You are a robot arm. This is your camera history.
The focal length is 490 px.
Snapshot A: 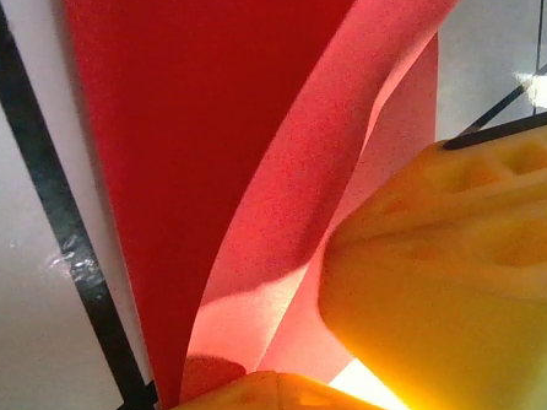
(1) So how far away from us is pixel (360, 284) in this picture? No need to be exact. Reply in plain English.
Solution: The image puts pixel (360, 284) at a depth of 0.08 metres.
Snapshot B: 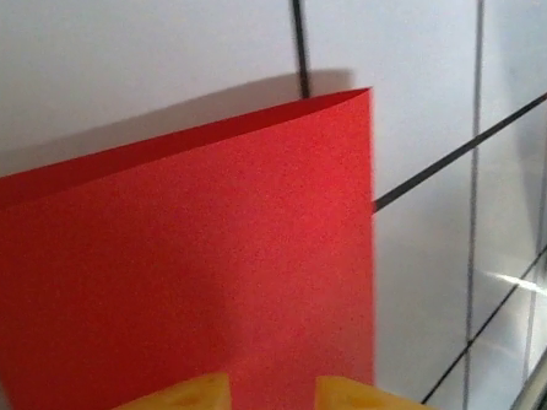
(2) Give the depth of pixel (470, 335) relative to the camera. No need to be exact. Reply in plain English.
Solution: The image puts pixel (470, 335) at a depth of 0.23 metres.
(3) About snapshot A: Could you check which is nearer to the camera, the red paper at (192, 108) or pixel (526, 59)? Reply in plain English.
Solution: Of the red paper at (192, 108) and pixel (526, 59), the one in front from the camera's view is the red paper at (192, 108).
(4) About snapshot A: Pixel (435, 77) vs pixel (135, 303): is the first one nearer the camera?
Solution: no
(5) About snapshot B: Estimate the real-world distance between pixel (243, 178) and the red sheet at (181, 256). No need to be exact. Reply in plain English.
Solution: The distance of pixel (243, 178) from the red sheet at (181, 256) is about 0.02 metres.
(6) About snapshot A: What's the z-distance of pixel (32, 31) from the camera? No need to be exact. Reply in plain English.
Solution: Pixel (32, 31) appears at a camera distance of 0.05 metres.
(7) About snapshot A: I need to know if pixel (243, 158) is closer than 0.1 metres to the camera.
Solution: yes
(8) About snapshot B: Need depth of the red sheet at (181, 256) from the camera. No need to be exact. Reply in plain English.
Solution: Measured from the camera, the red sheet at (181, 256) is 0.09 metres away.
